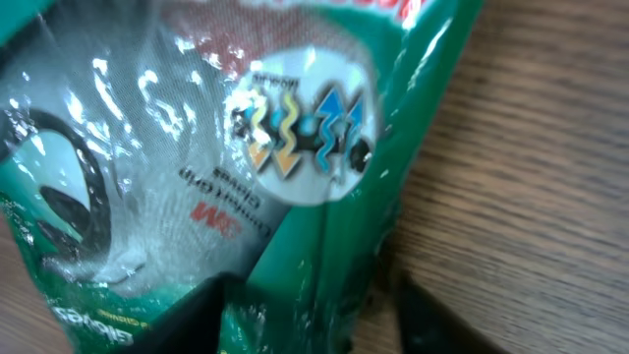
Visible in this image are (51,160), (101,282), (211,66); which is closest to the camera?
(211,66)

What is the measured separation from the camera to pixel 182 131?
6.8cm

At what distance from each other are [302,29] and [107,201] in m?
0.069

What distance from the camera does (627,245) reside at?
76mm

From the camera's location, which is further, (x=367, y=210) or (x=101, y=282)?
(x=101, y=282)

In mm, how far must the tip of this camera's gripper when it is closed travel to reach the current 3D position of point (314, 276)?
22

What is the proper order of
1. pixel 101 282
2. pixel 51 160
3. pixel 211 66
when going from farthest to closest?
pixel 101 282 > pixel 51 160 > pixel 211 66

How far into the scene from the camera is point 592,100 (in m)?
0.066

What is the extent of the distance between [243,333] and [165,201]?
45 mm

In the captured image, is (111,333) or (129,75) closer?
(129,75)

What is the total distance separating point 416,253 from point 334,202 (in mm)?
42

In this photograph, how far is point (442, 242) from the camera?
89 mm

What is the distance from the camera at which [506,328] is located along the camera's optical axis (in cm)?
9.5

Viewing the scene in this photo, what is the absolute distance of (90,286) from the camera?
0.111 m

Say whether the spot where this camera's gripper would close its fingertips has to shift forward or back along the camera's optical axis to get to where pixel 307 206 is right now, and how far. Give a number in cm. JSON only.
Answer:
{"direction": "back", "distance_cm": 2.8}

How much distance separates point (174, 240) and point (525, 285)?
0.097m

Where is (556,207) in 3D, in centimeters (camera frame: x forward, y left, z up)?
(7.7, -6.0, -0.8)

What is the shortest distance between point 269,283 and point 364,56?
5.8cm

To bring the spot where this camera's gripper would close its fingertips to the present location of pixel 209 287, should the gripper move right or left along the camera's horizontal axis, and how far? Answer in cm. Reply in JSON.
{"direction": "left", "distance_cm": 2.6}

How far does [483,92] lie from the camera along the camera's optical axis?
7.1 cm

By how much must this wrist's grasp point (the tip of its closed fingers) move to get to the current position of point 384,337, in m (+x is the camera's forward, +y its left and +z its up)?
(0.015, -0.026, -0.021)

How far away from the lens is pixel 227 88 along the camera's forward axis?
61 millimetres

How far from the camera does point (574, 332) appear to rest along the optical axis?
8.9cm

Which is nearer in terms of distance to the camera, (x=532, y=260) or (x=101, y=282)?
(x=532, y=260)

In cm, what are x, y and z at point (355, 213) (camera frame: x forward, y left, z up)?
(6.5, -0.9, -0.8)

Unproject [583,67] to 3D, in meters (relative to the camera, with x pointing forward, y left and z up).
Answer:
(0.064, -0.055, 0.022)
